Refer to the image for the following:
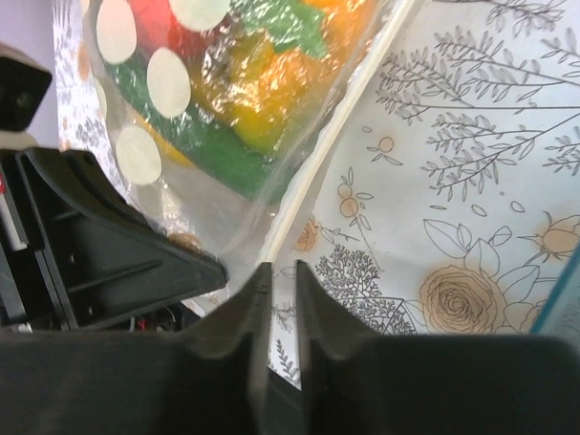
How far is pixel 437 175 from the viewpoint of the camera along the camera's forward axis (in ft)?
0.598

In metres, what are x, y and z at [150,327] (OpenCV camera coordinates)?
(-0.155, 0.122, 0.413)

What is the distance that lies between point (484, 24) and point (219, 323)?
16.4 centimetres

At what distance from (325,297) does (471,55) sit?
132 mm

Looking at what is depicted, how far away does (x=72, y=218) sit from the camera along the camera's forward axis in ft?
0.640

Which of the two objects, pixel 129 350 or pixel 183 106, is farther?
pixel 183 106

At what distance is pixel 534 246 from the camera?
0.157m

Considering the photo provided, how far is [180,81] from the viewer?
0.165 metres

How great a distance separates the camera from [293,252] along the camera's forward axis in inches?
10.03

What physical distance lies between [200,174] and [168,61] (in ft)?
0.168

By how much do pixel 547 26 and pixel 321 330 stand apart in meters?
0.150

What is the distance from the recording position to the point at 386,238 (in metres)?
0.205

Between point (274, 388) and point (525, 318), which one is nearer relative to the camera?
point (525, 318)

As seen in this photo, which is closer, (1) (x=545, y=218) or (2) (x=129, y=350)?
(2) (x=129, y=350)

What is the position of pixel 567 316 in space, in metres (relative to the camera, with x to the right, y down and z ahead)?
(0.113, 0.041, 0.152)

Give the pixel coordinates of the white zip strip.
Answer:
(327, 141)

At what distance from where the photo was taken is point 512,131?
6.23 inches

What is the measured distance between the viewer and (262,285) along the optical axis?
0.382 ft
